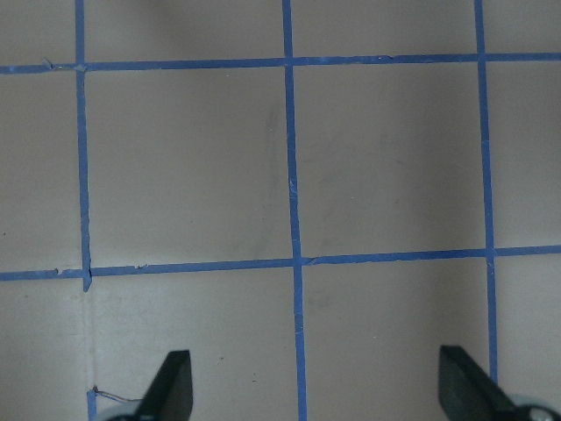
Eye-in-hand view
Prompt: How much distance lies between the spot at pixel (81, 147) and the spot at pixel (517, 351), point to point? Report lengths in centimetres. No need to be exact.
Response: 58

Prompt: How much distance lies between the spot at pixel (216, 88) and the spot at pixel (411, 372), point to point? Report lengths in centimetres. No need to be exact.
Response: 42

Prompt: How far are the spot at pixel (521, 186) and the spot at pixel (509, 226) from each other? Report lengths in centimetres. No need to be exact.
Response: 5

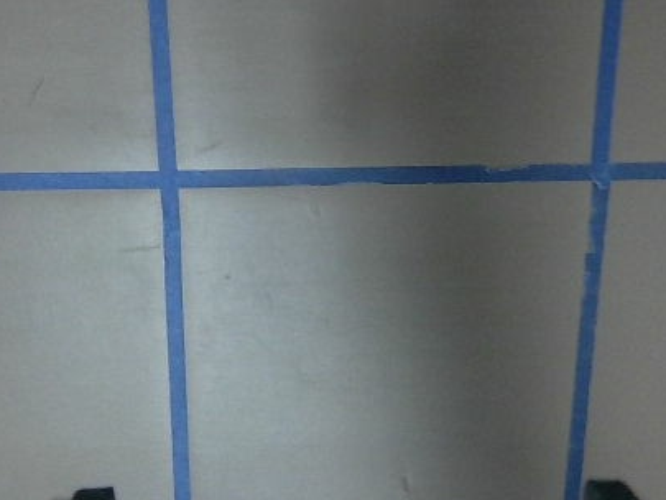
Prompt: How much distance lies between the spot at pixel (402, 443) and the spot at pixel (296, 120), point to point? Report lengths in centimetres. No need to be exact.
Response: 21

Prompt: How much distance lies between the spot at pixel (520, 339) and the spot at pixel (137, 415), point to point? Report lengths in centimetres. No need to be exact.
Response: 23

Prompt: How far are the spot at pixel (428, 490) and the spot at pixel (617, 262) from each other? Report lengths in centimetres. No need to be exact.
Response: 18

